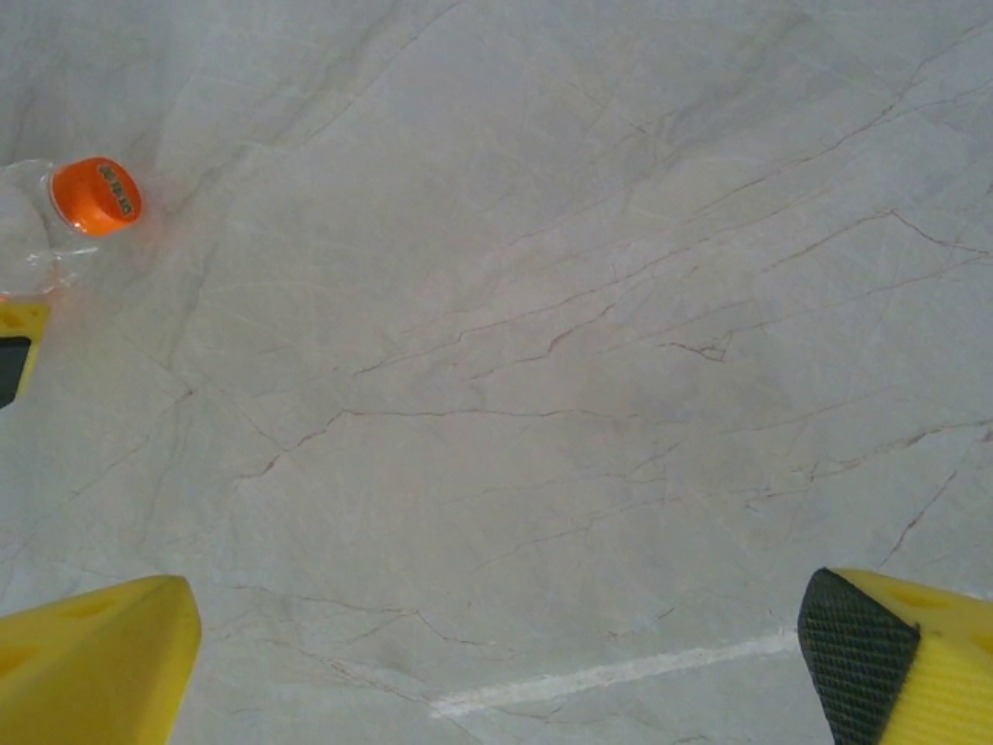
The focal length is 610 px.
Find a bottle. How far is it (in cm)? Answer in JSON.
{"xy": [42, 255], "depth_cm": 30.5}
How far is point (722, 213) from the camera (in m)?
0.195
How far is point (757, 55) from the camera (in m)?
0.188
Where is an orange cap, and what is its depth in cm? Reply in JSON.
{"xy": [95, 194], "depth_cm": 25.2}
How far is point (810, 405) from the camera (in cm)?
19.0
